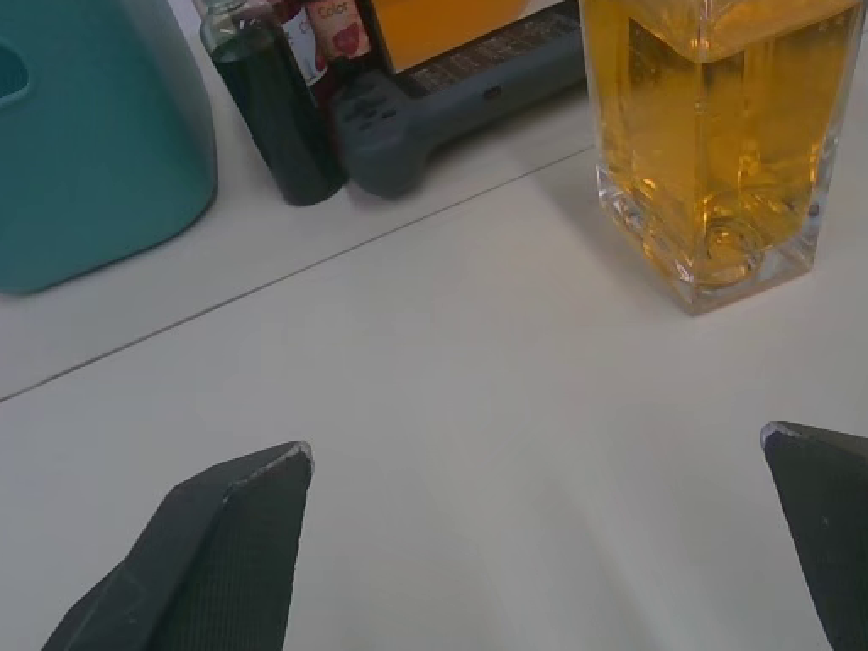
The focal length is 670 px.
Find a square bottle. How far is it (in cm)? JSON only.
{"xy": [723, 141], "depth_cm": 20.2}
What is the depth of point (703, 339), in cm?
23.5
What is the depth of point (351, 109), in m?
0.343
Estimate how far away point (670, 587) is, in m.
0.180
